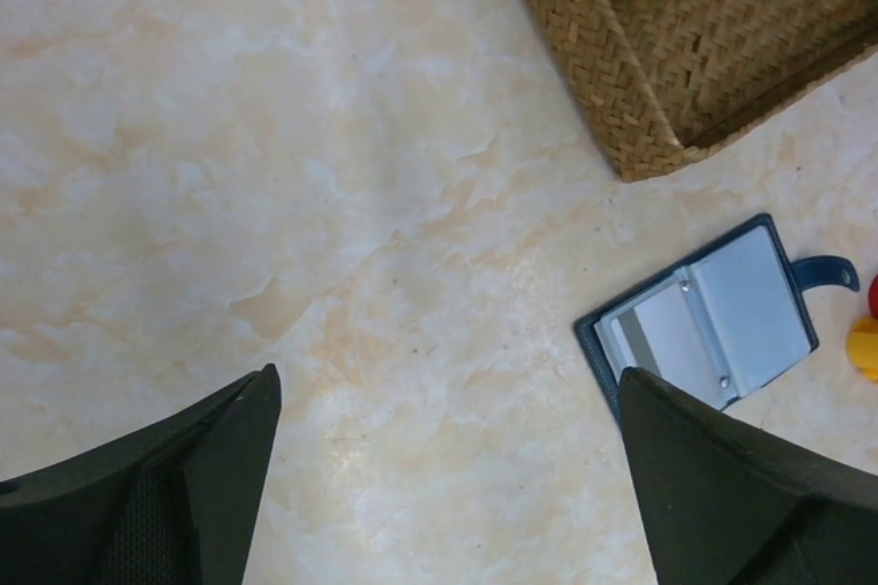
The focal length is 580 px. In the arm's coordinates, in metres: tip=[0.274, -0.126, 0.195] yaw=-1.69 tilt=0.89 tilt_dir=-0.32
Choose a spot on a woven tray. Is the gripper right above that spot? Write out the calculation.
Woven tray: pixel (685, 58)
Where the gripper would land: (368, 341)
Offset right in the image ~ 0.197 m
Offset up in the image ~ 0.178 m
Image right, in the arm's axes = (cos(yaw), sin(yaw)) = (cos(-1.69), sin(-1.69)) = (-0.119, -0.993)
Image up, in the arm's axes = (-sin(yaw), cos(yaw)) = (0.993, -0.119)
Move = offset right * image right + offset up * image up = 0.197 * (-0.119, -0.993) + 0.178 * (0.993, -0.119) = (0.153, -0.217) m
Goal = tip + move = (0.274, -0.126) + (0.153, -0.217) = (0.427, -0.343) m
Length of the move = sqrt(0.153**2 + (-0.217)**2) = 0.266 m
Lined up (within 0.02 m)? 0.266 >= 0.02, so no
